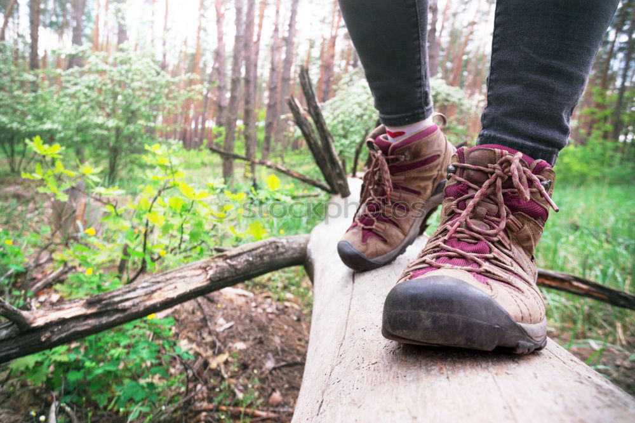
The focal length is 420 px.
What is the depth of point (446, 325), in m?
0.273
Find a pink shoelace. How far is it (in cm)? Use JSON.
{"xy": [492, 222], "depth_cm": 35.7}
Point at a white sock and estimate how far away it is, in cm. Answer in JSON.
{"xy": [407, 129], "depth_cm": 49.8}
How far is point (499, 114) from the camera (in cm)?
37.4
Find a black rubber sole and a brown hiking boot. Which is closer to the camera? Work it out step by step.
Black rubber sole: pixel (455, 318), depth: about 27.3 cm
Brown hiking boot: pixel (479, 259), depth: about 32.8 cm
Comparison: 27.3 < 32.8
Closer: black rubber sole
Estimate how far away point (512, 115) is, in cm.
36.6
